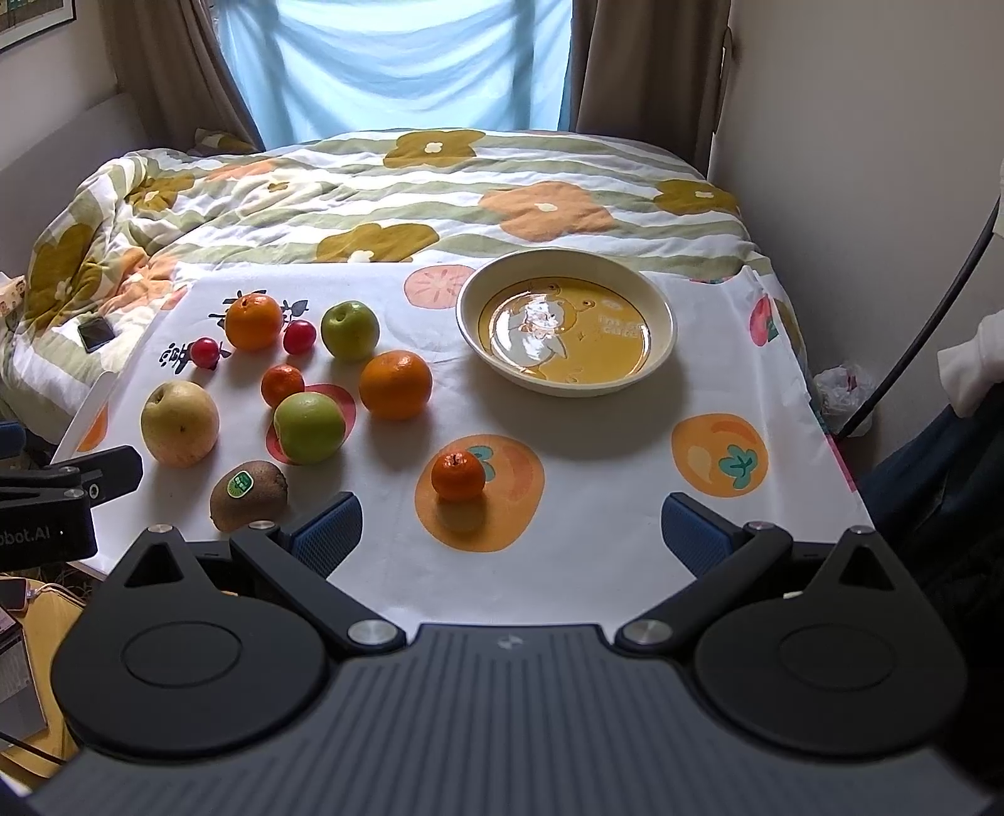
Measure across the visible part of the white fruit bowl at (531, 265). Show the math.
Actual span ≈ 19.7 cm
Edge pixels: (457, 301), (674, 344)
Apparent span = sqrt((674 - 457)^2 + (344 - 301)^2) = 221 px
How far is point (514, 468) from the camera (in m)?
0.344
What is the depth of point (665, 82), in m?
1.253
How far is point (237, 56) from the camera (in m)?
1.210
